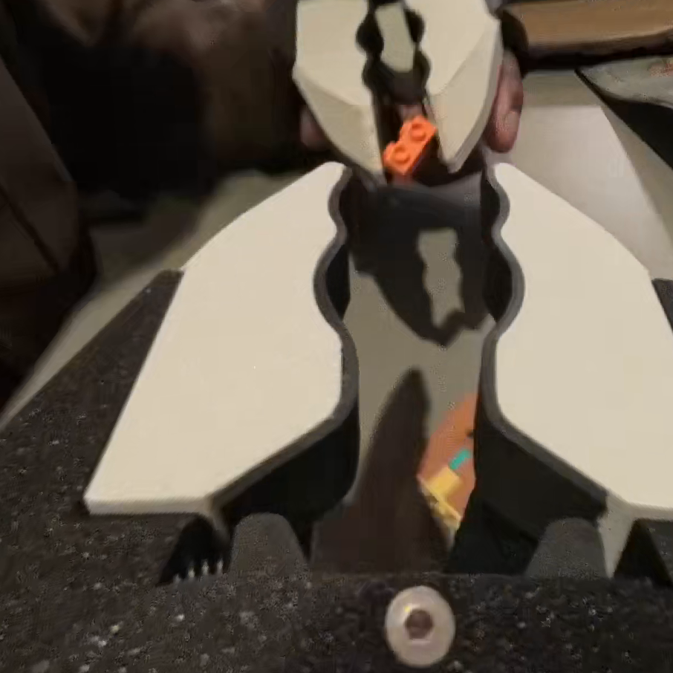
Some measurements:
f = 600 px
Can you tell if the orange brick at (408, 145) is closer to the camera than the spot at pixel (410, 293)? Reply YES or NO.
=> YES
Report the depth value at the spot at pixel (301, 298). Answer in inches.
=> About 3.6 inches from the camera.
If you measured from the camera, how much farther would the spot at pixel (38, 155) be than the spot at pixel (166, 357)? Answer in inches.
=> About 10.6 inches.
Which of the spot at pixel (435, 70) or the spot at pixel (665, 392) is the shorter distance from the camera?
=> The spot at pixel (665, 392) is closer.
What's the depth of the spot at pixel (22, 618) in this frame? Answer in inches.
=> Depth: 2.5 inches.
